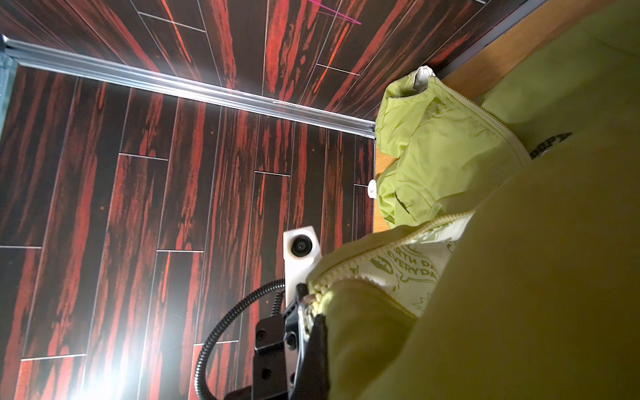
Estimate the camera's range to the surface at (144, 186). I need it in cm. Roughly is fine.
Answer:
Maybe 59 centimeters.
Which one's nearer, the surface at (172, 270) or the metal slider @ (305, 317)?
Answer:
The metal slider @ (305, 317).
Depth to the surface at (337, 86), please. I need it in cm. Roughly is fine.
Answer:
Roughly 60 centimeters from the viewpoint.
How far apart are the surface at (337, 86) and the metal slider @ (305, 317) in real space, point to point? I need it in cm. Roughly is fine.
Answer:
It's about 59 centimeters.
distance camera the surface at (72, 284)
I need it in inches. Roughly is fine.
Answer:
Approximately 21 inches.
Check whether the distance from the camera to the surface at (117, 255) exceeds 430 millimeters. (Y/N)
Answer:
Y.
